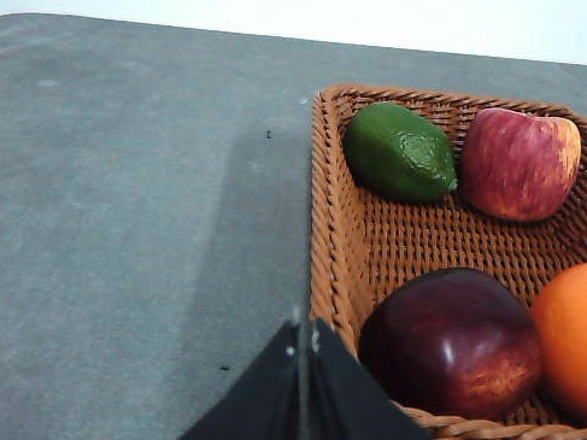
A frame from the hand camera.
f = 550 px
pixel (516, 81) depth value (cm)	63
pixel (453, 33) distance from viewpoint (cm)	69
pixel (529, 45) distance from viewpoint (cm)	70
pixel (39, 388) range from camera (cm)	24
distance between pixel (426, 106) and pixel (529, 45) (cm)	39
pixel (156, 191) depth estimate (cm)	38
